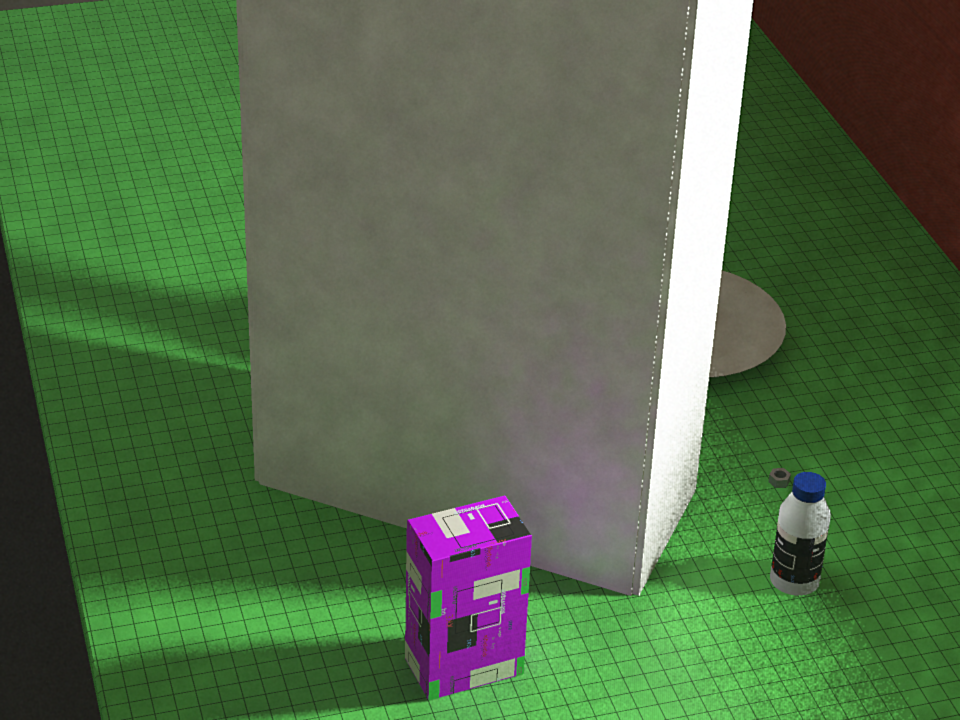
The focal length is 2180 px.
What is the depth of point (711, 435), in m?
2.269
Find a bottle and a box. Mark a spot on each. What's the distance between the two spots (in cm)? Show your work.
Bottle: pixel (801, 536), depth ≈ 203.1 cm
Box: pixel (466, 596), depth ≈ 188.9 cm
Offset across the image ≈ 31.4 cm
Depth offset = 203.1 - 188.9 = 14.2 cm
Straight-line distance = √(offset across the image² + depth offset²) = √(31.4² + 14.2²) = 34.5 cm
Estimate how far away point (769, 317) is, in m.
2.420
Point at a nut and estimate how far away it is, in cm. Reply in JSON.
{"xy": [779, 477], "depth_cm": 221.5}
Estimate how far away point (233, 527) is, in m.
2.128
